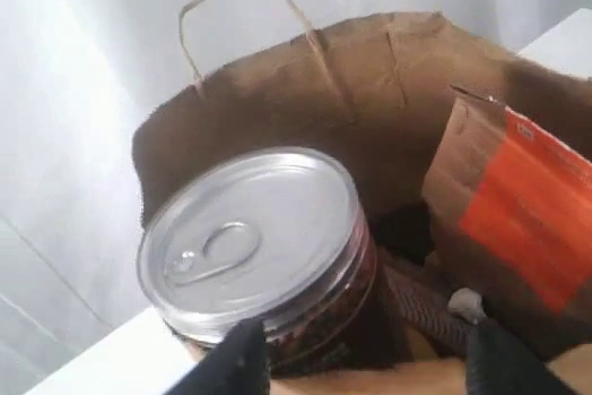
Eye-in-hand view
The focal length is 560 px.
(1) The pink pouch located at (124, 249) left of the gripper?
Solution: I can't tell, because I don't see any pink pouch.
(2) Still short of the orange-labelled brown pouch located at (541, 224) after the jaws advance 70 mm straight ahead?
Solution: Yes.
